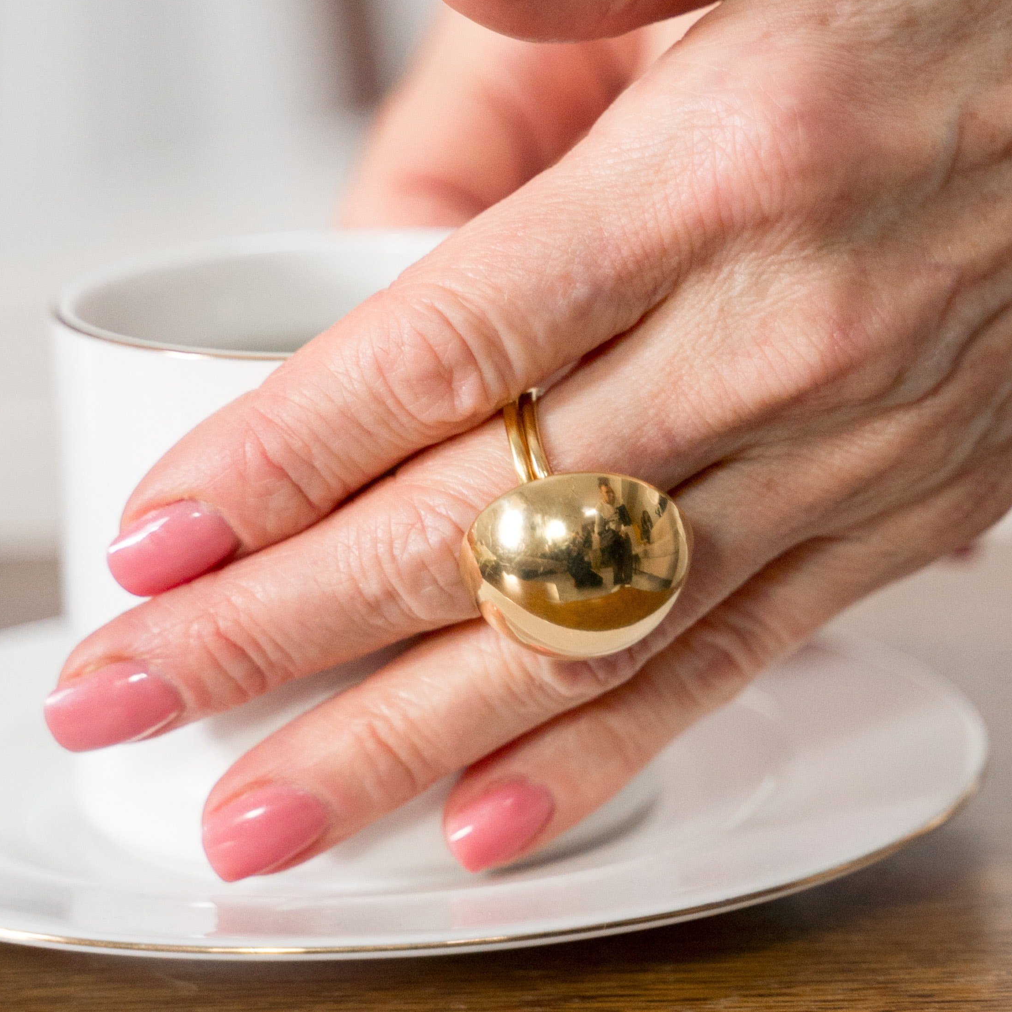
Prompt: Length of the straight line joining the white ceramic cup at x=135, y=421 and the gold ring at x=574, y=552?
Response: about 6.3 cm

Prompt: narrower than 4 cm, the gold ring at x=574, y=552?
Response: yes

Prompt: What's the camera depth reading for the gold ring at x=574, y=552?
Response: about 40.9 cm

